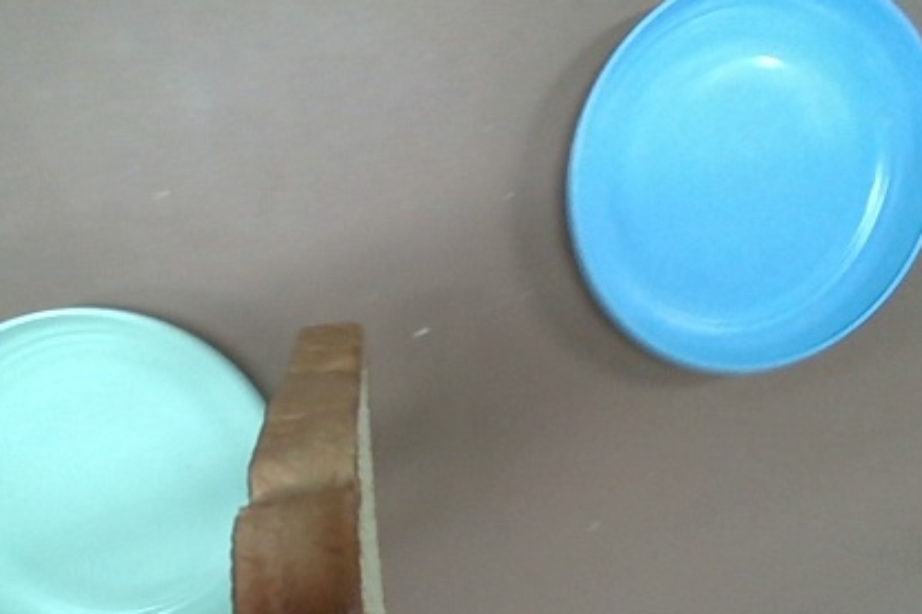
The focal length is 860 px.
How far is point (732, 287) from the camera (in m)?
0.460
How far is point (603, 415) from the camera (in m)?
0.482
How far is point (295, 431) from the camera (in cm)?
14.9
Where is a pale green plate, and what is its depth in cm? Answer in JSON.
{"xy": [76, 484], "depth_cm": 45.5}
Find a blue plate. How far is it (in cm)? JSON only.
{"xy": [756, 162], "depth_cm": 44.4}
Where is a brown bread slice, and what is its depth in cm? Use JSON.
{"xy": [309, 550], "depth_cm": 12.3}
